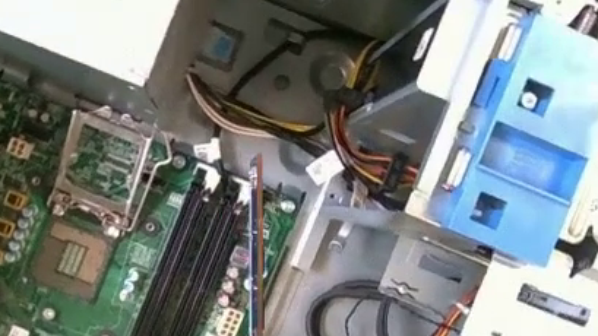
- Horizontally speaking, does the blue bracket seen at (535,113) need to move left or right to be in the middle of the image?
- Left
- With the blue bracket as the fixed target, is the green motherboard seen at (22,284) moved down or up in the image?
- Up
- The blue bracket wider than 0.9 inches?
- Yes
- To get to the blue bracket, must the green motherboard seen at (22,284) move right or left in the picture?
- Right
